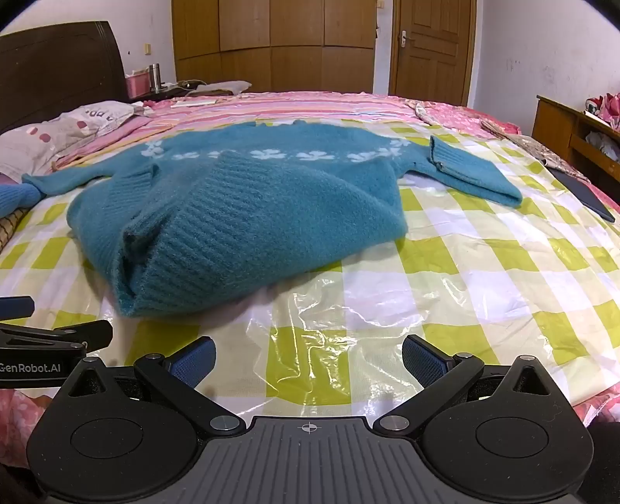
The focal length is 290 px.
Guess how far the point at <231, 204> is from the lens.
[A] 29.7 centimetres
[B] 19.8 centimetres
[B] 19.8 centimetres
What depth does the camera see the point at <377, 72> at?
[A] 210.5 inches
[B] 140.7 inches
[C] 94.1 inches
[C] 94.1 inches
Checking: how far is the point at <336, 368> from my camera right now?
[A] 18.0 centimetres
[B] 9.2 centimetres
[A] 18.0 centimetres
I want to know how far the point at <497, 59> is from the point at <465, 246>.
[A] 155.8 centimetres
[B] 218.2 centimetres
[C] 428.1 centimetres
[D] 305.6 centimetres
[D] 305.6 centimetres
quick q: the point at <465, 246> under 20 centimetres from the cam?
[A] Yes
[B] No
[B] No
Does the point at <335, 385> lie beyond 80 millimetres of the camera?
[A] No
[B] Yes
[B] Yes
